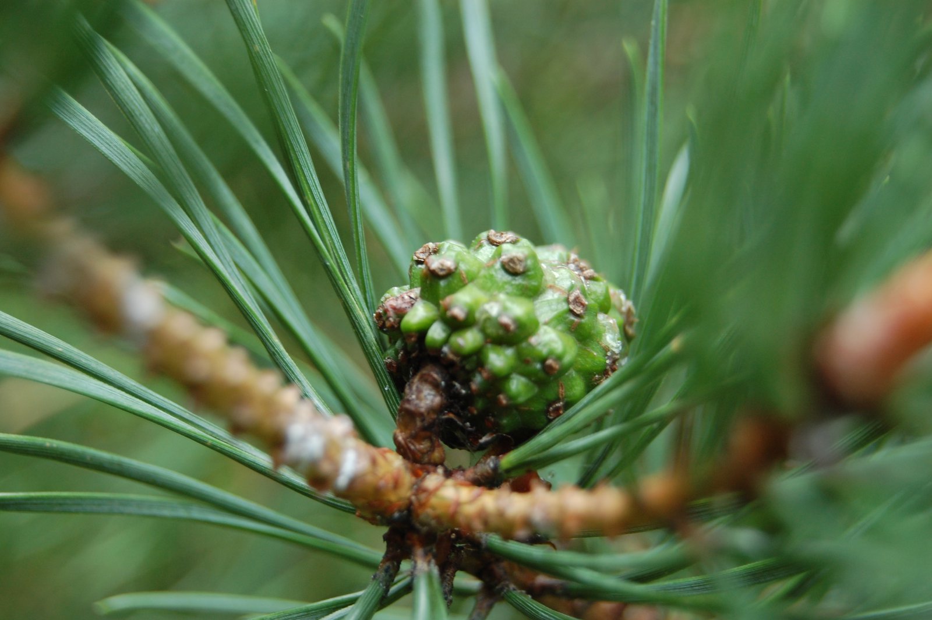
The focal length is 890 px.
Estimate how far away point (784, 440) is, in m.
0.067
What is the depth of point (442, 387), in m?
0.095
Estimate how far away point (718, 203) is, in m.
0.064
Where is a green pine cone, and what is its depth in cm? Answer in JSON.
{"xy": [505, 331], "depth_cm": 9.0}
